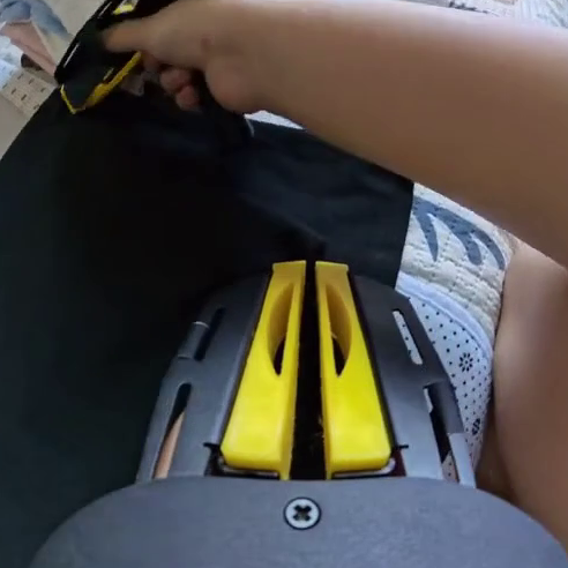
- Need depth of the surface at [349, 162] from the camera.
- About 8.6 in from the camera.
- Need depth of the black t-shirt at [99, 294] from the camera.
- About 7.8 in from the camera.
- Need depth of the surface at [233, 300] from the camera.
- About 4.0 in from the camera.
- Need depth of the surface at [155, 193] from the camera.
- About 8.6 in from the camera.
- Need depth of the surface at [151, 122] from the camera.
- About 9.6 in from the camera.
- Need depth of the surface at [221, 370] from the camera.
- About 3.2 in from the camera.
